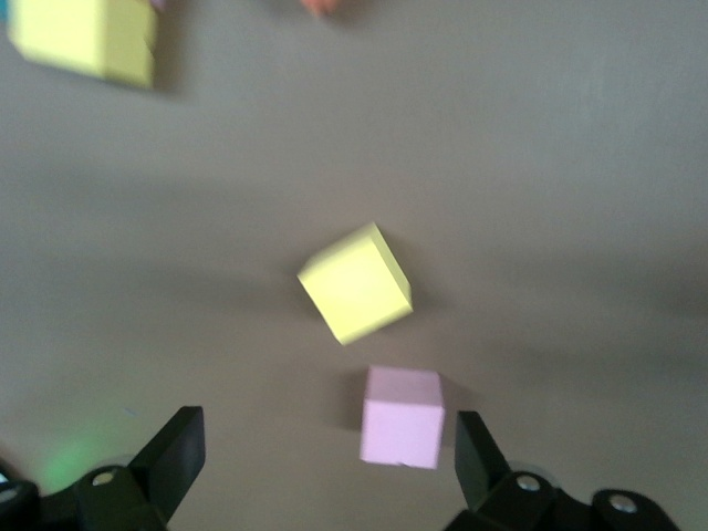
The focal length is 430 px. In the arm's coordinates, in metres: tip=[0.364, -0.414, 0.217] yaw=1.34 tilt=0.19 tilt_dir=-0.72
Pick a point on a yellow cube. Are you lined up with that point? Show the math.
Yellow cube: at (355, 281)
Going straight down, the gripper lands at: (363, 297)
Gap right in the picture: about -0.005 m
Gap up in the picture: about 0.012 m
Picture right, in the arm's axes = (cos(yaw), sin(yaw)) = (cos(1.34), sin(1.34)) = (0.229, 0.973)
Picture up, in the arm's axes = (-sin(yaw), cos(yaw)) = (-0.973, 0.229)
Move = gap right * picture right + gap up * picture up = -0.005 * (0.229, 0.973) + 0.012 * (-0.973, 0.229) = (-0.013, -0.002) m
Target = tip + move = (0.364, -0.414) + (-0.013, -0.002) = (0.351, -0.416) m
Distance to move = sqrt((-0.013)^2 + (-0.002)^2) = 0.013 m
Lined up (within 0.02 m)? 0.013 < 0.02, so yes
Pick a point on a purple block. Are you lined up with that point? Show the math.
Purple block: at (404, 408)
Going straight down, the gripper lands at: (363, 297)
Gap right in the picture: about 0.032 m
Gap up in the picture: about -0.095 m
Picture right, in the arm's axes = (cos(yaw), sin(yaw)) = (cos(1.34), sin(1.34)) = (0.229, 0.973)
Picture up, in the arm's axes = (-sin(yaw), cos(yaw)) = (-0.973, 0.229)
Move = gap right * picture right + gap up * picture up = 0.032 * (0.229, 0.973) + (-0.095) * (-0.973, 0.229) = (0.100, 0.009) m
Target = tip + move = (0.364, -0.414) + (0.100, 0.009) = (0.464, -0.405) m
Distance to move = sqrt(0.100^2 + 0.009^2) = 0.100 m
Lined up (within 0.02 m)? 0.100 >= 0.02, so no
